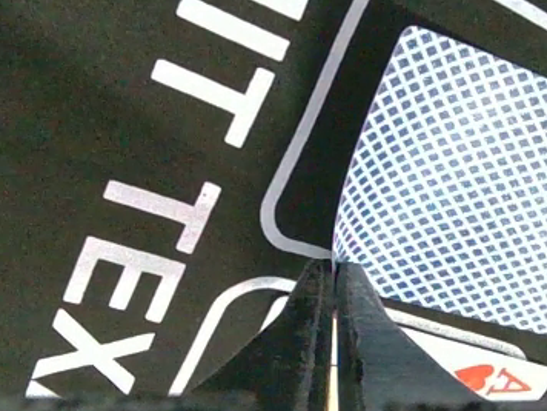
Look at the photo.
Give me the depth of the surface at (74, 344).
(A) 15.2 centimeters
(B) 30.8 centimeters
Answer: A
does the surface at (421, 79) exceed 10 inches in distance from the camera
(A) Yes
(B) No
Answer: B
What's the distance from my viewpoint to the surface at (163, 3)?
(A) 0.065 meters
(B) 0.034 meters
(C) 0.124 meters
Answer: C
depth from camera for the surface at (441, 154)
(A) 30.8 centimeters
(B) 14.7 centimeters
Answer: B
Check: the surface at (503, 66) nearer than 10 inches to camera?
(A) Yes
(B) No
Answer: A
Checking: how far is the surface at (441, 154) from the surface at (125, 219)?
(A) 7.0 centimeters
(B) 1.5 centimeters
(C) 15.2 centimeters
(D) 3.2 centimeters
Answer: A
